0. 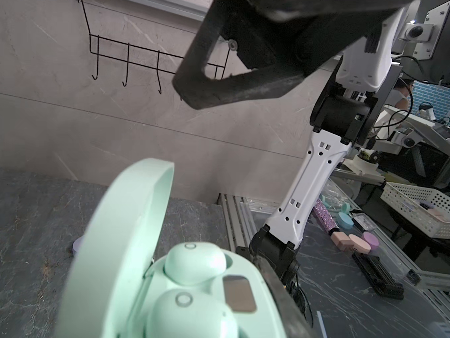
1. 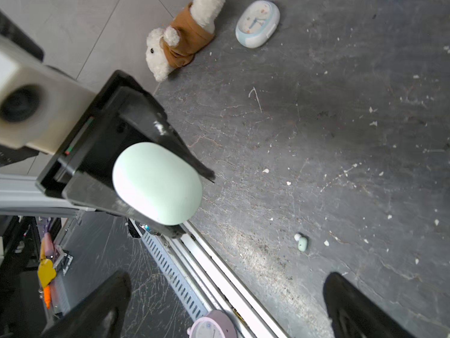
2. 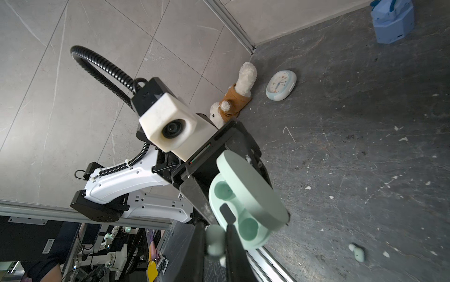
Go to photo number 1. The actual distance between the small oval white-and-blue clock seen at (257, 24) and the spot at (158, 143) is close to 46.9 cm.
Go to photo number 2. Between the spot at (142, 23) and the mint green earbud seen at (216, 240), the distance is 78.0 cm.
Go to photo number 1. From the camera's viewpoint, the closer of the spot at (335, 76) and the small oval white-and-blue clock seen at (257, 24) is the spot at (335, 76).
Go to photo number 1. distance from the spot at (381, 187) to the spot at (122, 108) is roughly 36.5 cm
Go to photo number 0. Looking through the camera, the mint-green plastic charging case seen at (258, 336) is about 6.1 cm away.
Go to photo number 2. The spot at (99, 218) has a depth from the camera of 38.7 cm.
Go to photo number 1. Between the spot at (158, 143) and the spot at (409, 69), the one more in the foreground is the spot at (158, 143).
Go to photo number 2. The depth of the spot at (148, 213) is 43.7 cm.
